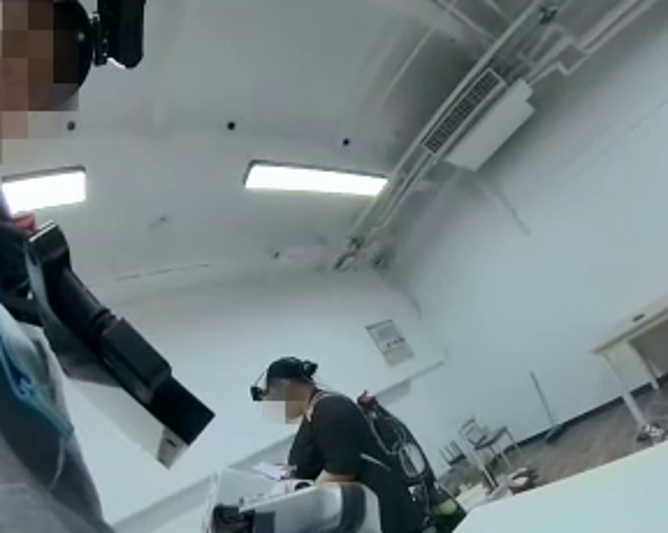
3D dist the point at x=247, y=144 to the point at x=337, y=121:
72 cm.
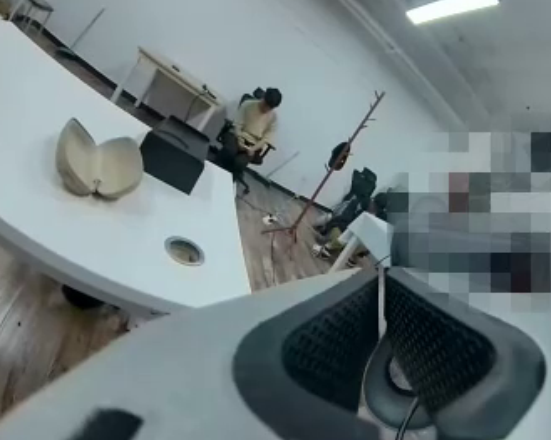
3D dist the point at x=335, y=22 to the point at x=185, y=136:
340 cm.
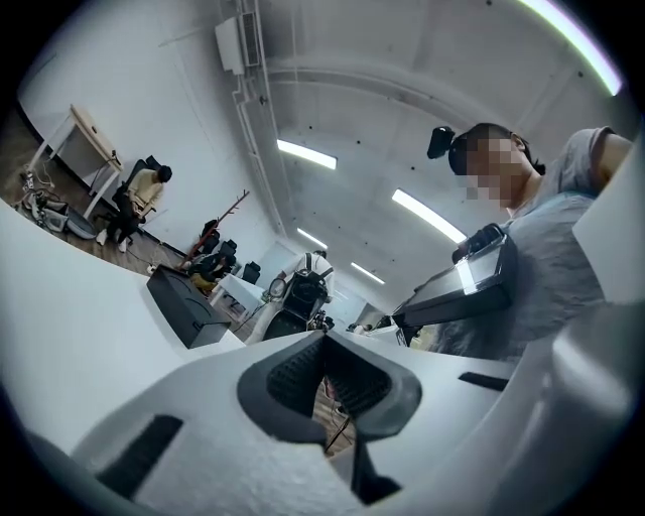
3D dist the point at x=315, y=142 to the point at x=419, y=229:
287 cm.
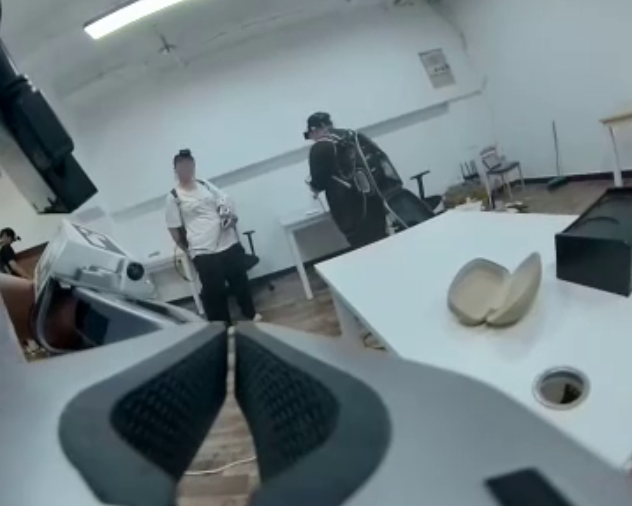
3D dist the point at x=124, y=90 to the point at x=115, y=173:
110 cm.
